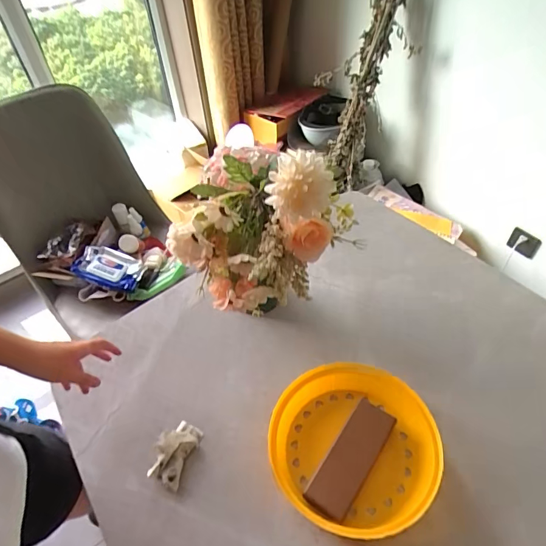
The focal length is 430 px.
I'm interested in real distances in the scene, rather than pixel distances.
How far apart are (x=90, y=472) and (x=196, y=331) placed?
0.265 metres

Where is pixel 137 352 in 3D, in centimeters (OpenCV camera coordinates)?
(-23.1, 13.7, 72.9)

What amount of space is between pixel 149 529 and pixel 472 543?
401 millimetres

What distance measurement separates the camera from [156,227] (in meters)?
1.281

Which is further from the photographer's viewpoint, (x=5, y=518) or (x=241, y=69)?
(x=241, y=69)

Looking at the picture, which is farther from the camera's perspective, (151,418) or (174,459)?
(151,418)

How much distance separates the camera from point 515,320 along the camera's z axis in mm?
717

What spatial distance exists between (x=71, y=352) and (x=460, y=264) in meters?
0.690

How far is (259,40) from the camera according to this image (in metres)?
1.588

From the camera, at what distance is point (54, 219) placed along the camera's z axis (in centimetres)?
116.5

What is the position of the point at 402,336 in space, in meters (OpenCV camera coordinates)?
(0.215, 0.105, 0.708)

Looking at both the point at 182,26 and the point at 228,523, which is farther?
the point at 182,26

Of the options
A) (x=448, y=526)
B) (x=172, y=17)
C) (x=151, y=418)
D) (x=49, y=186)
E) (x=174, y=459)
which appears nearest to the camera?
(x=448, y=526)

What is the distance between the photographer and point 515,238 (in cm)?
133.2

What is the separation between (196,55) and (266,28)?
0.288 meters

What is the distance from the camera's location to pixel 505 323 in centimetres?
71.0

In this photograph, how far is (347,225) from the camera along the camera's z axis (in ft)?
1.698

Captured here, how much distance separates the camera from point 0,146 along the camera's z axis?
1.057m

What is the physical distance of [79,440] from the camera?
2.073ft

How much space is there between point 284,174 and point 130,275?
0.765 metres

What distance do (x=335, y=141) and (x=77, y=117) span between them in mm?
810

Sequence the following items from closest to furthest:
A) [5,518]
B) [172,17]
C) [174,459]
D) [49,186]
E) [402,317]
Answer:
[5,518], [174,459], [402,317], [49,186], [172,17]

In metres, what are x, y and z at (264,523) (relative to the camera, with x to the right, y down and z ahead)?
(-0.011, 0.323, 0.549)
